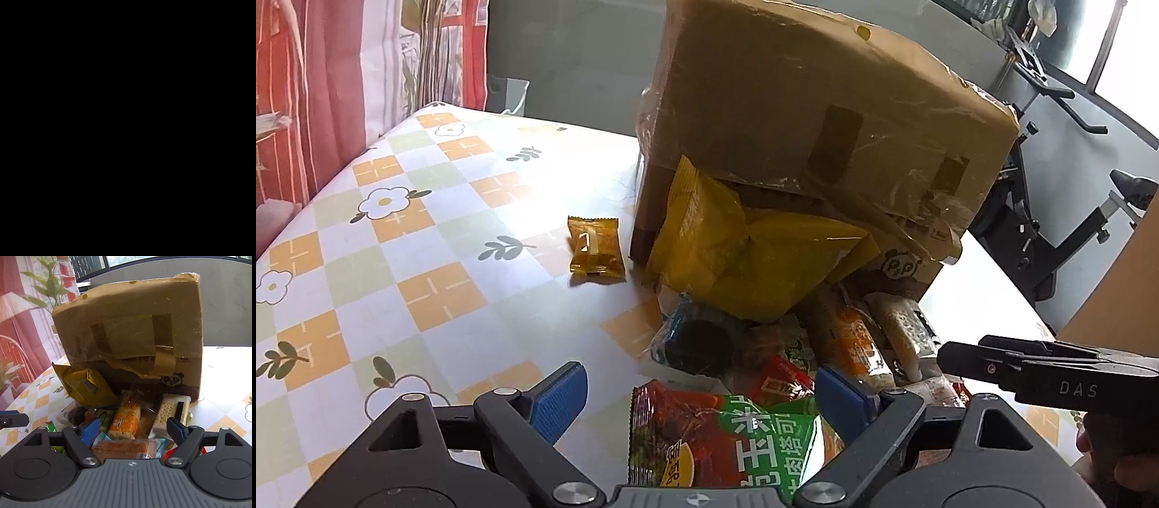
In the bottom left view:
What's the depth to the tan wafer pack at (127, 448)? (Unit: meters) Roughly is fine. 0.17 m
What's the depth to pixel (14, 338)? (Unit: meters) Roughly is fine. 0.47 m
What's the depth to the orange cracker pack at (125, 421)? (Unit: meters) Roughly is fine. 0.23 m
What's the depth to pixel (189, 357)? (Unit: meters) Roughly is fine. 0.21 m
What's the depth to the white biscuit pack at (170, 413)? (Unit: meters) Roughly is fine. 0.22 m
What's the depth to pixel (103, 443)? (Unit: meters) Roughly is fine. 0.19 m
